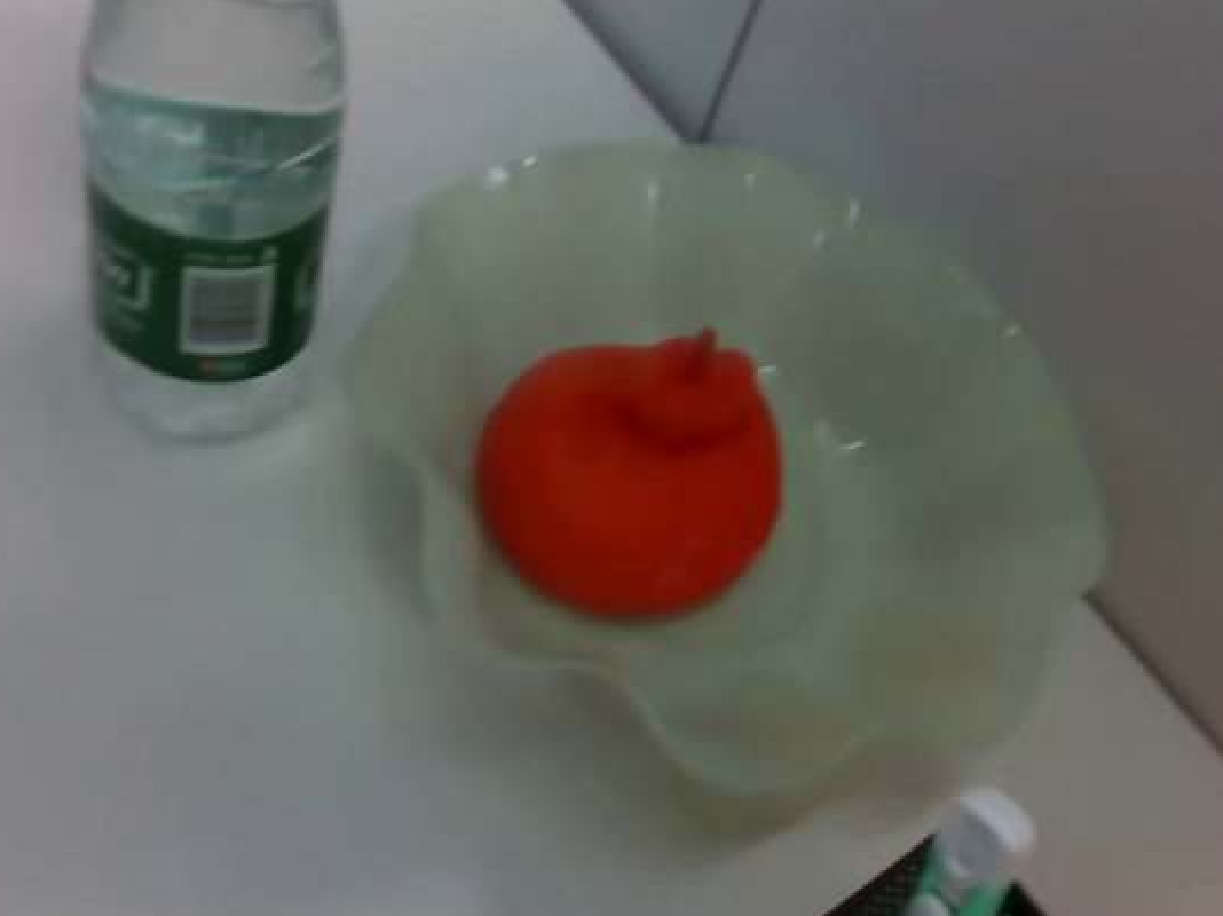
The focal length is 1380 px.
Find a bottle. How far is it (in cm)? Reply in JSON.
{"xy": [207, 209], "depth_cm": 32.5}
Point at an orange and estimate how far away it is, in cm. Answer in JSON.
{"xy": [630, 482], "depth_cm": 36.3}
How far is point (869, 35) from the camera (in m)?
0.44
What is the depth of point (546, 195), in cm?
41.7
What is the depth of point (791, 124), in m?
0.49
